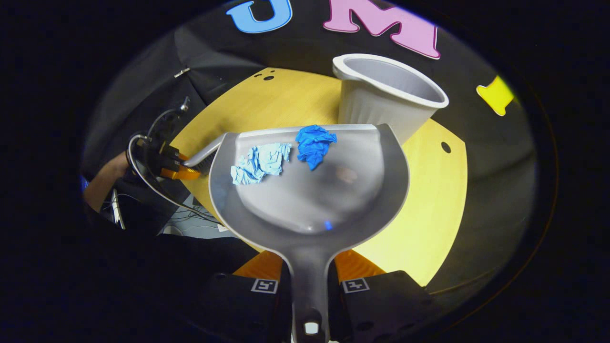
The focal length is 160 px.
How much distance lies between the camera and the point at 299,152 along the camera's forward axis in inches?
6.30

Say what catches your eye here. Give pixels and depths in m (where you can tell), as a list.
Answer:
- broom (204, 153)
- white ribbed garbage bin (386, 95)
- dark blue wad (314, 143): 0.152 m
- grey dustpan (310, 209): 0.144 m
- light blue paper wad (259, 163): 0.160 m
- table (429, 200): 0.208 m

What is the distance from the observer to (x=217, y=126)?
337 mm

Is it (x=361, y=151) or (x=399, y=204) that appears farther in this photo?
(x=361, y=151)

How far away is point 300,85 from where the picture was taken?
356 mm

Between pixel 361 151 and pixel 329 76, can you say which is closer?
pixel 361 151

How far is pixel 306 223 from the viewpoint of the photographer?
138mm

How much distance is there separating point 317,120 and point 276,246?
0.276m

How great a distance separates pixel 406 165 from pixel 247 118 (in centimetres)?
34.6

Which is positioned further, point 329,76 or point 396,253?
point 329,76

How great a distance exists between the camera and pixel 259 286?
0.188 ft

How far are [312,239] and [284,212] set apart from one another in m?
0.041

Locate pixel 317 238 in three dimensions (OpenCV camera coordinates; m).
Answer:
(0.010, 0.064, 0.125)

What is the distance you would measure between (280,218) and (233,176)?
7.6 cm

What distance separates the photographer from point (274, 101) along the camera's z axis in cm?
33.9

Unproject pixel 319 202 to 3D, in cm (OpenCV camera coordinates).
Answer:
(1.3, 3.0, 14.6)

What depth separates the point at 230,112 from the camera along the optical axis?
35.0 cm

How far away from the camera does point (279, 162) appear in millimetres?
160
